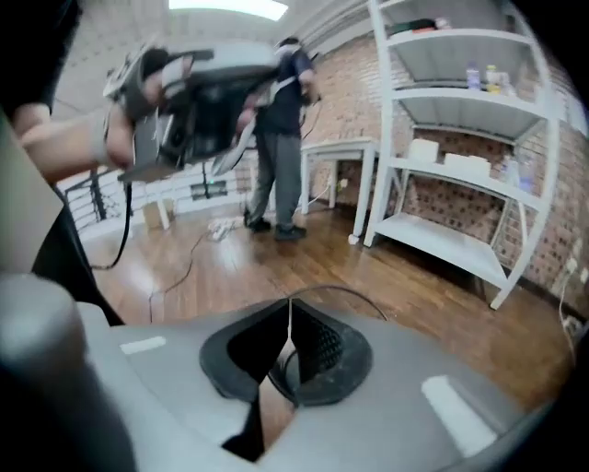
**Question:** Please give distance of the person seen at (282, 138) from the white table seen at (336, 148). Answer in centimeters.
**Answer:** Straight line: 51.5 cm.

**Question:** Range to the spot at (188, 246) in centimeters?
**Answer:** Approximately 107.1 cm.

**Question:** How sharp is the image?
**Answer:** The image is rather soft and blurry, with little fine detail.

**Question:** What's the range from the camera to the spot at (329, 185) in centimeters?
**Answer:** The camera is 188.4 cm from the spot at (329, 185).

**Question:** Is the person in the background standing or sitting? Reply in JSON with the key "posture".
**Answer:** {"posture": "standing"}

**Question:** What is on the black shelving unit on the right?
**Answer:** The shelving unit is white, not black, and it holds a few bottles and some white containers.

